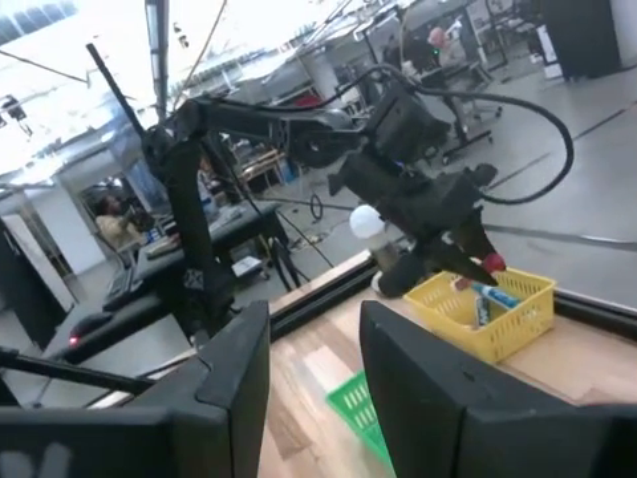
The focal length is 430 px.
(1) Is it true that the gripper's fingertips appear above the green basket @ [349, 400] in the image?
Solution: yes
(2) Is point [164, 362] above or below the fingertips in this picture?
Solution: below
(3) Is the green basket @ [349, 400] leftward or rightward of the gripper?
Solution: right
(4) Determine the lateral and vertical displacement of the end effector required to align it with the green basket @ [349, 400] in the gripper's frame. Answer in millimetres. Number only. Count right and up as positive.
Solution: [70, -268]
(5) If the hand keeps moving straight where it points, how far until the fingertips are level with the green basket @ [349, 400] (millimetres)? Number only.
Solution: 277
